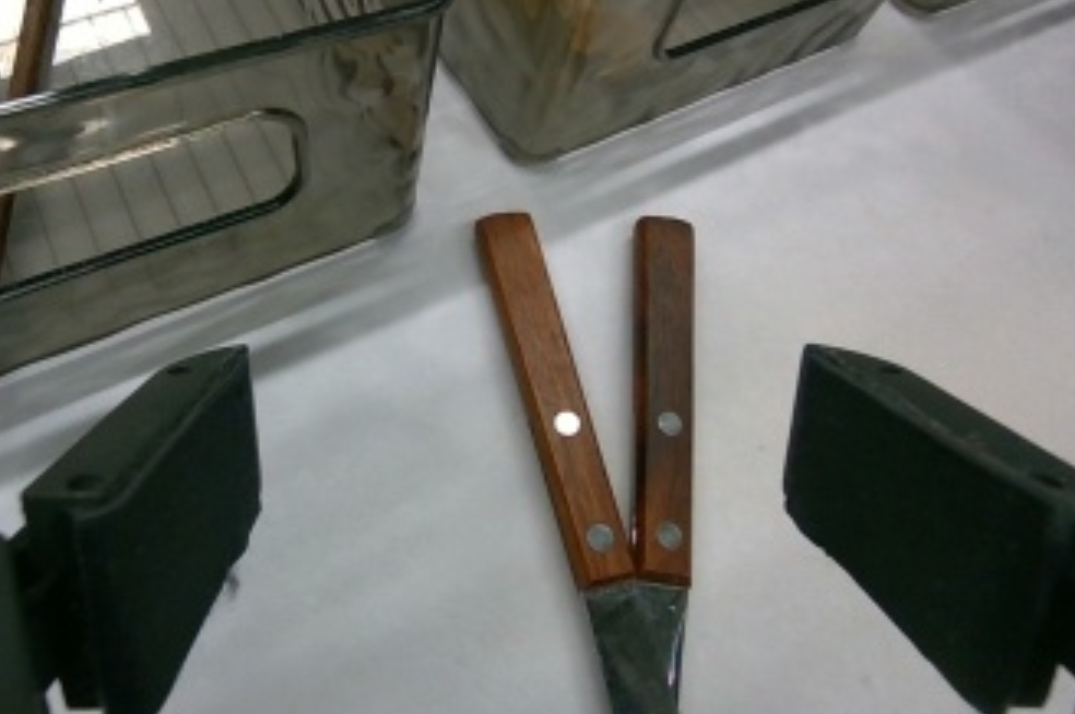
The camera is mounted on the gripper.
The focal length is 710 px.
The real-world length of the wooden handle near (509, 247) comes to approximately 4 inches.
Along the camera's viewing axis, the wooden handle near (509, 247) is 7 inches out.
